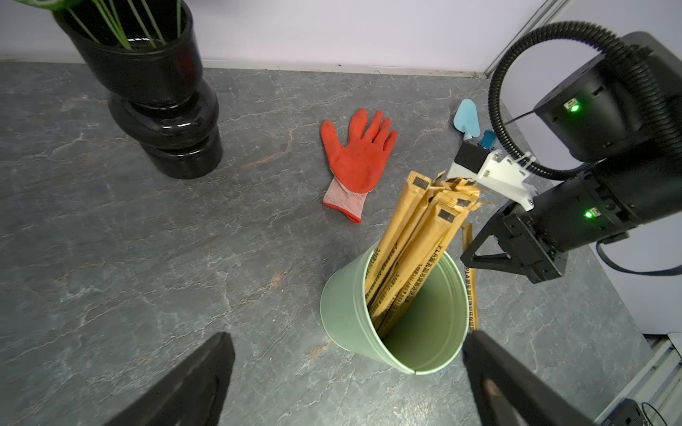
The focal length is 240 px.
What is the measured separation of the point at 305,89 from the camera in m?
0.46

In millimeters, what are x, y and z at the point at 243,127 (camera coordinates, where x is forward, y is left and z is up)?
(390, 164, 126)

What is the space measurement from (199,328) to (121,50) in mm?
260

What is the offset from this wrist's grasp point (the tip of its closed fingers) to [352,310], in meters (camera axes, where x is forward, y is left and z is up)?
(0.108, -0.007, -0.029)

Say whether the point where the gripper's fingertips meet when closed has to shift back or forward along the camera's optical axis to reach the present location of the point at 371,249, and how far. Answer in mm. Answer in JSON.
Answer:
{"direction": "forward", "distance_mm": 116}

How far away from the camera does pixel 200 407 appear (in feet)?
0.26

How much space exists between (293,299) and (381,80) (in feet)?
1.54

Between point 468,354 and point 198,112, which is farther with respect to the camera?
point 198,112

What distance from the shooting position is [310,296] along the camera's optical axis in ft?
1.06

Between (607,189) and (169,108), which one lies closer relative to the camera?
(607,189)

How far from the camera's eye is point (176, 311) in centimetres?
27.5

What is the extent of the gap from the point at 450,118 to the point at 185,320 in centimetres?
61.3

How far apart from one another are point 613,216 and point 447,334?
0.495 feet

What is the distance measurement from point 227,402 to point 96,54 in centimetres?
32.3

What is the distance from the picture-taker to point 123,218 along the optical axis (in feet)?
0.96

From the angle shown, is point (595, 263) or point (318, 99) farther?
point (595, 263)

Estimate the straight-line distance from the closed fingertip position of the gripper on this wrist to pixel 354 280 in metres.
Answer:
0.11

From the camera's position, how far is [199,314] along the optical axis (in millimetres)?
280

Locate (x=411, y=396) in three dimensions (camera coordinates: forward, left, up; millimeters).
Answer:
(316, -88, -231)

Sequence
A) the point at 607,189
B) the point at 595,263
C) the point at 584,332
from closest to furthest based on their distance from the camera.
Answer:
the point at 607,189 < the point at 584,332 < the point at 595,263

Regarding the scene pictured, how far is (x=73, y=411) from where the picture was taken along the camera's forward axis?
0.22 m

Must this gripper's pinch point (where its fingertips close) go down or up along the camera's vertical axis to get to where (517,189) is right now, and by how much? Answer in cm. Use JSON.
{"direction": "up", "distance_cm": 6.7}

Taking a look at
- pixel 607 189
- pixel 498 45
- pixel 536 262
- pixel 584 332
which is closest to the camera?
pixel 607 189

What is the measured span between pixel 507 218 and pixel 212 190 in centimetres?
35.7

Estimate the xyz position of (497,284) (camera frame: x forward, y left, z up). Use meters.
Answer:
(0.427, -0.273, -0.124)

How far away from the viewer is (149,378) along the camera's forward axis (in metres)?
0.25

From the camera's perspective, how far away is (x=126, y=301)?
265 millimetres
